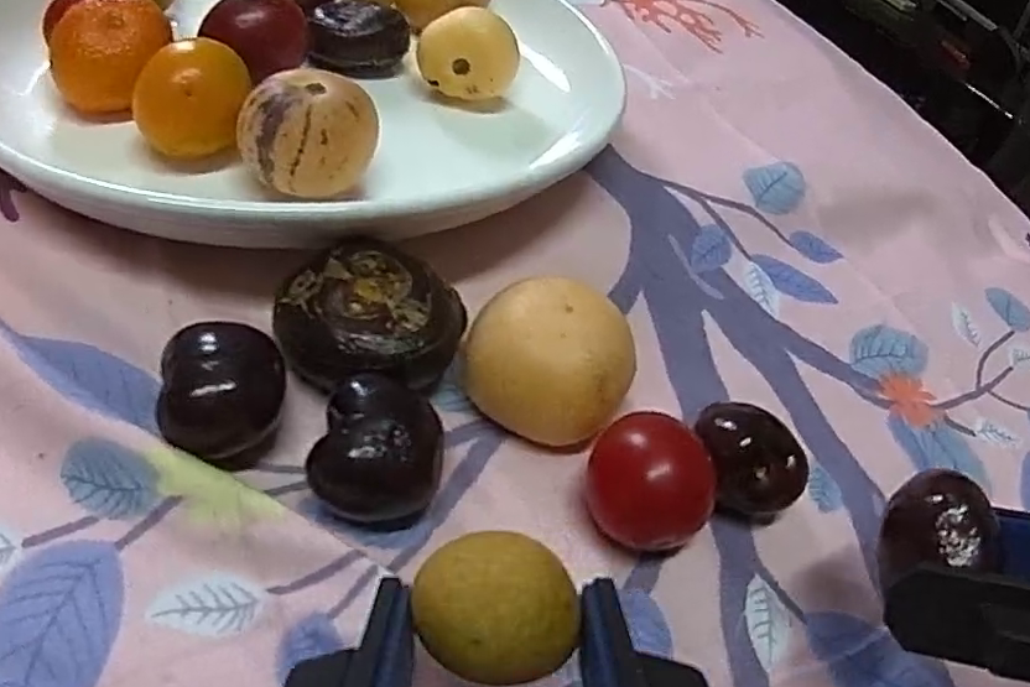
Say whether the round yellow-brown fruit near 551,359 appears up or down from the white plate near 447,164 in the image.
down
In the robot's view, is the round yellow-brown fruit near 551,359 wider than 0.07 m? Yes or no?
No
